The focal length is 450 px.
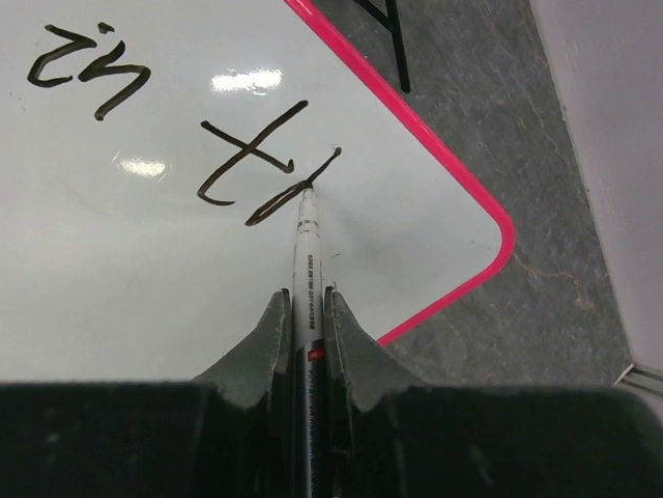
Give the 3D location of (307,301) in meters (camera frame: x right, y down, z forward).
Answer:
(-0.007, 0.015, 0.127)

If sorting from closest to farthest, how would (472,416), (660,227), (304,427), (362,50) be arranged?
(472,416), (304,427), (362,50), (660,227)

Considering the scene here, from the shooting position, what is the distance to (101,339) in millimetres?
249

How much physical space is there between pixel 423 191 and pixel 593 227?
1.516 ft

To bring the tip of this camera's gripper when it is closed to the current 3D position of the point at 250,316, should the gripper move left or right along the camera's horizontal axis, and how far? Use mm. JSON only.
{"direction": "left", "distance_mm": 37}

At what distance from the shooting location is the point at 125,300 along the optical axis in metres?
0.231

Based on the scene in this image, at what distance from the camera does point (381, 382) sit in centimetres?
7.7

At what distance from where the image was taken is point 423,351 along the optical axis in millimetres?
460

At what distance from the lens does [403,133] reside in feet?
0.593

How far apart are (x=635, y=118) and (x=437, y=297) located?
40.5cm

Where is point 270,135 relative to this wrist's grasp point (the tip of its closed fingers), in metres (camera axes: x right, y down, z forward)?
(-0.018, -0.063, 0.031)

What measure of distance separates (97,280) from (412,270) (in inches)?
6.25

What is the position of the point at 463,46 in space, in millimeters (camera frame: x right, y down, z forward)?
(131, -201, 447)

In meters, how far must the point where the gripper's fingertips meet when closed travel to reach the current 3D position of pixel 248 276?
0.080

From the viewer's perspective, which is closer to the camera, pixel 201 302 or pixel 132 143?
pixel 132 143

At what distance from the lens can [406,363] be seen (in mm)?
452

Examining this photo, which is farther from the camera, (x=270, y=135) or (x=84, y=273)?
(x=84, y=273)

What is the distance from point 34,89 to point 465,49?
398 millimetres

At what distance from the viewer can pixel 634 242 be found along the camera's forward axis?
556mm

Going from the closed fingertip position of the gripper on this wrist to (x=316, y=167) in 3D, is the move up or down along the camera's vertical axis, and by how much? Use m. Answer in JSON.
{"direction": "up", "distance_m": 0.051}

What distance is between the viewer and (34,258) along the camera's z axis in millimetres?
216

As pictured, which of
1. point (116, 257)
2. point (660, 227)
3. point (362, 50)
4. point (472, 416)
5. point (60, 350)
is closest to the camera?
point (472, 416)

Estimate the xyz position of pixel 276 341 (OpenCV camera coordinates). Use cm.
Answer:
(-1.2, 2.0, 9.7)

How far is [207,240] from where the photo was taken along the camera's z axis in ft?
0.686

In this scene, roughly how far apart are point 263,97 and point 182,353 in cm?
15.6

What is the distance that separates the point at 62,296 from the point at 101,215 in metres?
0.061

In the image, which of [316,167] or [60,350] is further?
[60,350]
